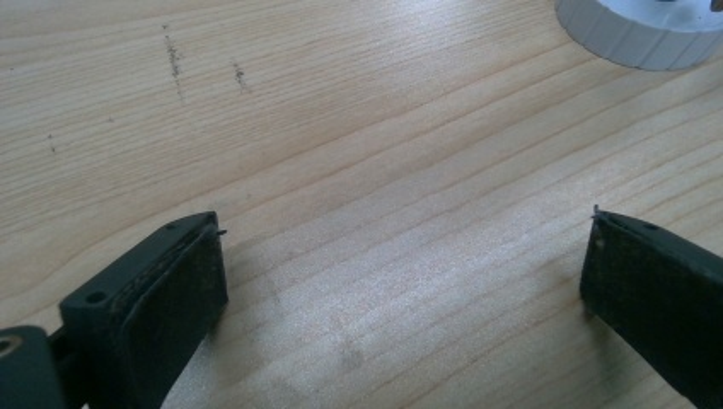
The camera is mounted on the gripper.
Question: How far off is the spot at pixel [263, 317] from whoever took this picture? A rough figure will do.
Answer: 0.09 m

Question: Could you estimate how far the spot at pixel [265, 271] is from the camera? A rough figure will do.
Answer: 0.10 m

Question: Quick one: depth of the spot at pixel [370, 343]? A rough figure will do.
Answer: 0.09 m

Question: Which one is less deep in the scene, the spot at pixel [682, 339] or the spot at pixel [456, 336]?
Answer: The spot at pixel [682, 339]

Question: What depth would a depth sensor at the camera report for the spot at pixel [307, 186]? A rough figure will do.
Answer: 0.11 m

Question: How much distance separates the camera from the spot at pixel [539, 99]? A rough figure will do.
Answer: 0.12 m

Question: how far the spot at pixel [265, 271] from the spot at pixel [456, 336]
A rough figure will do.
Answer: 0.05 m

